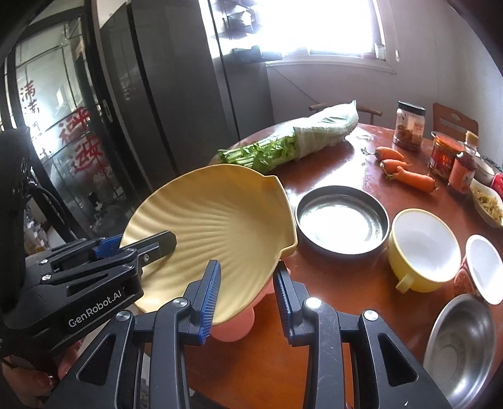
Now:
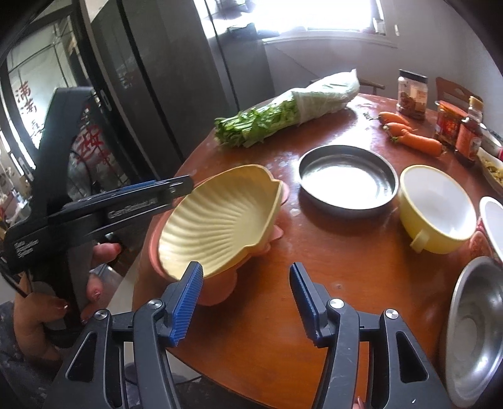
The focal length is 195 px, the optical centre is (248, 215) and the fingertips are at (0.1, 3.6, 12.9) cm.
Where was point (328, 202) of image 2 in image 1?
[322, 246]
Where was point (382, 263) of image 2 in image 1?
[369, 302]
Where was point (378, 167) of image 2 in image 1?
[371, 208]
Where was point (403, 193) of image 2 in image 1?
[392, 238]
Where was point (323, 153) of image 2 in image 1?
[320, 193]
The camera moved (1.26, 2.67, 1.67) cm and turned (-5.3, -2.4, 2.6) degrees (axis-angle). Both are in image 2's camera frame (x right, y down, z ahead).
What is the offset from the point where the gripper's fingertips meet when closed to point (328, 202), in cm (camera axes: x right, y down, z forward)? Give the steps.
In image 1: (322, 246)
Lens distortion: too large to triangulate
Depth ~ 19.1 cm
Right of the camera ~ 8.3 cm
Down from the camera ~ -1.4 cm
Offset = (right, down, depth) - fingertips = (8.3, -1.4, 19.1) - (0.1, 3.6, 12.9) = (8.2, -5.0, 6.2) cm
Between the fingers? no
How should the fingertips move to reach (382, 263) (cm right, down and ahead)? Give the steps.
In image 1: (369, 302)
Lens distortion: too large to triangulate
Depth ~ 15.5 cm
Right of the camera ~ 13.3 cm
Down from the camera ~ 4.7 cm
Offset = (right, down, depth) - fingertips = (13.3, 4.7, 15.5) - (0.1, 3.6, 12.9) = (13.2, 1.1, 2.6) cm
Between the fingers? no
